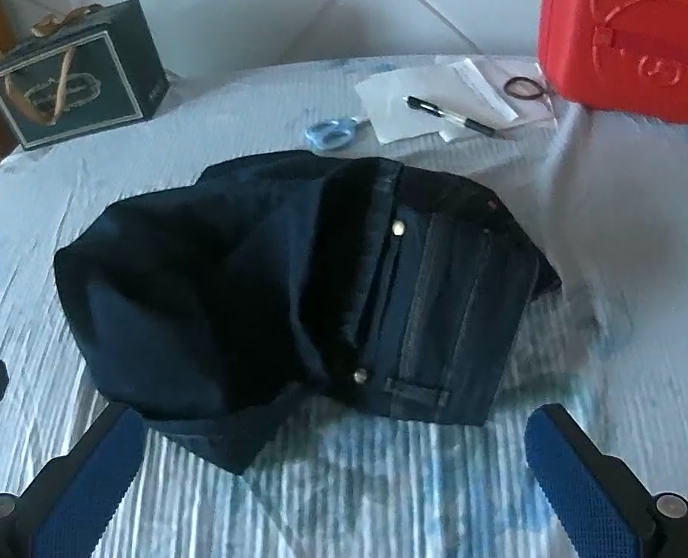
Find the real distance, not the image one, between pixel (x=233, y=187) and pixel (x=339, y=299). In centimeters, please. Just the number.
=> 13.1
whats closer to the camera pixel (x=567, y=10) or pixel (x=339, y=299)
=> pixel (x=339, y=299)
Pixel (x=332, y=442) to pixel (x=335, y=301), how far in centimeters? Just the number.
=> 10.7
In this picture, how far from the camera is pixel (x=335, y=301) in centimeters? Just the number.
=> 34.0
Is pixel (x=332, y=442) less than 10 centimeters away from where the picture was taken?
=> no
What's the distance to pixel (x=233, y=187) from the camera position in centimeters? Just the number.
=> 37.3
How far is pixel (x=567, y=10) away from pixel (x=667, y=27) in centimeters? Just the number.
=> 12.6
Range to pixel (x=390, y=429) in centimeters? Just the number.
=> 33.8
